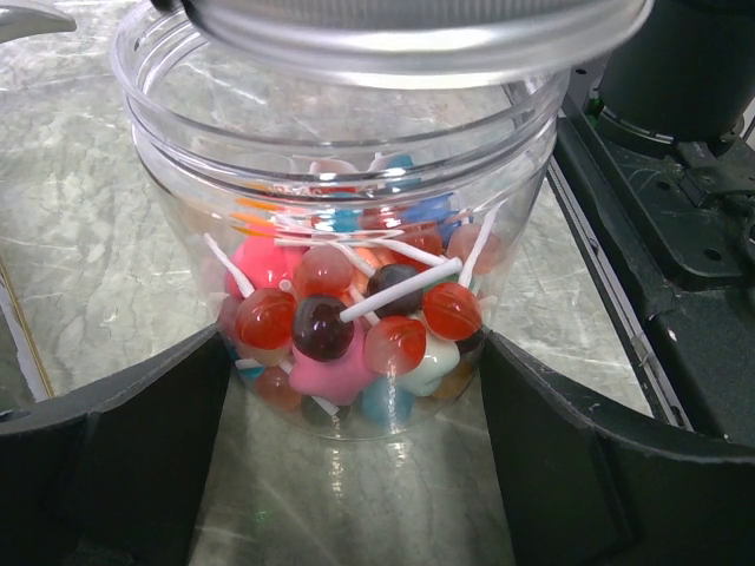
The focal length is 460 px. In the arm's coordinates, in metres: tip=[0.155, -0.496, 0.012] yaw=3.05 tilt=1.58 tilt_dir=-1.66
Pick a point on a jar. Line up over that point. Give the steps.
Jar: pixel (349, 221)
Where the gripper would land: (358, 351)
Error right in the image ≈ 0.002 m
Error up in the image ≈ -0.025 m (as if seen from straight overhead; perspective puts the point's pixel above the landing spot)
Image right, in the arm's axes = (cos(yaw), sin(yaw)) = (cos(3.05), sin(3.05)) = (-0.996, 0.091)
Image up, in the arm's axes = (-sin(yaw), cos(yaw)) = (-0.091, -0.996)
Move = error right × image right + error up × image up = 0.002 × (-0.996, 0.091) + (-0.025) × (-0.091, -0.996) = (0.000, 0.025) m
New position = tip + move = (0.155, -0.496) + (0.000, 0.025) = (0.155, -0.471) m
Distance to move = √(0.000² + 0.025²) = 0.025 m
Already lined up (within 0.02 m)? 0.025 ≥ 0.02, so no
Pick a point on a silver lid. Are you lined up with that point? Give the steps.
Silver lid: pixel (383, 44)
Where the gripper would land: (358, 351)
Error right in the image ≈ 0.008 m
Error up in the image ≈ -0.020 m (as if seen from straight overhead; perspective puts the point's pixel above the landing spot)
Image right, in the arm's axes = (cos(yaw), sin(yaw)) = (cos(3.05), sin(3.05)) = (-0.996, 0.091)
Image up, in the arm's axes = (-sin(yaw), cos(yaw)) = (-0.091, -0.996)
Move = error right × image right + error up × image up = 0.008 × (-0.996, 0.091) + (-0.020) × (-0.091, -0.996) = (-0.006, 0.021) m
New position = tip + move = (0.155, -0.496) + (-0.006, 0.021) = (0.149, -0.475) m
Distance to move = √((-0.006)² + 0.021²) = 0.022 m
Lined up (within 0.02 m)? 0.022 ≥ 0.02, so no
